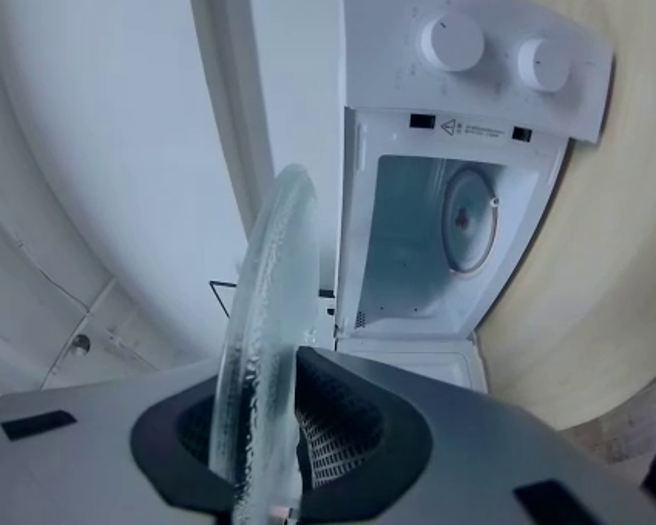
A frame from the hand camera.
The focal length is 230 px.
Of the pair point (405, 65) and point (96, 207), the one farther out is point (96, 207).
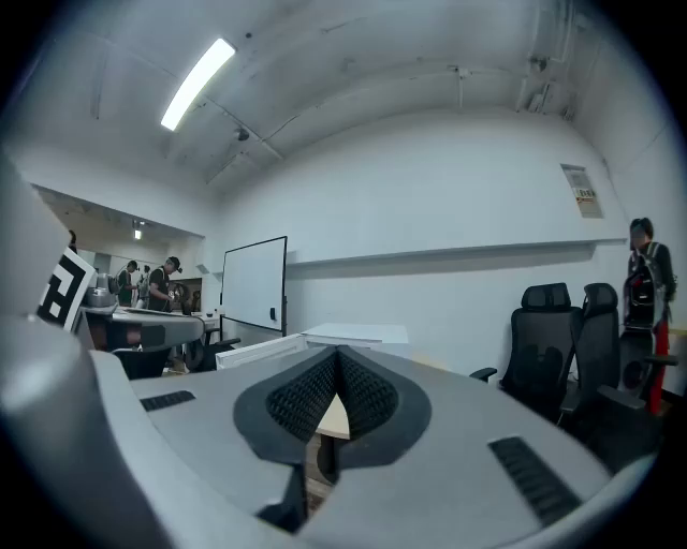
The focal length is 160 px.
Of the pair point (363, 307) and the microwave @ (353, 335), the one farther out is point (363, 307).
